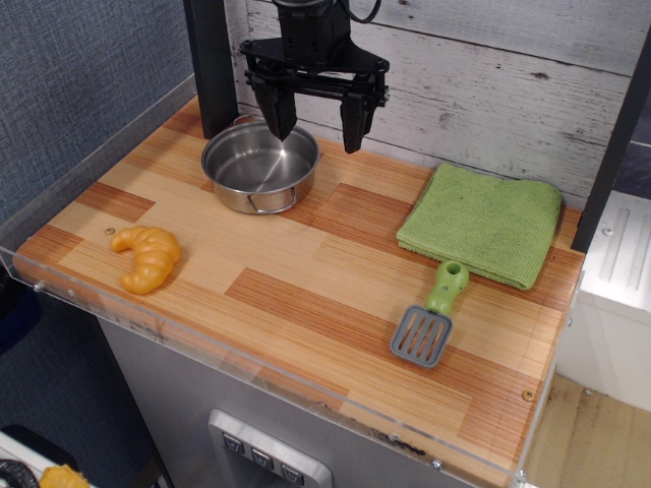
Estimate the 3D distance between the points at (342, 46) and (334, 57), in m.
0.013
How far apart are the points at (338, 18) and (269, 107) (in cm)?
7.6
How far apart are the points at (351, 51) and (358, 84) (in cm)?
2.3
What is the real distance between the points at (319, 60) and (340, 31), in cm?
2.8
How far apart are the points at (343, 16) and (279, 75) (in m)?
0.057
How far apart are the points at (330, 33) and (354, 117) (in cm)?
5.4
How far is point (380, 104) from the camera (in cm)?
39.5
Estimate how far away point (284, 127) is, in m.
0.442
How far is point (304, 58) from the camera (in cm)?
38.3
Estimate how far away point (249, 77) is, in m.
0.422
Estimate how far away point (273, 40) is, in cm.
41.0
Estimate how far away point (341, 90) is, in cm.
40.0
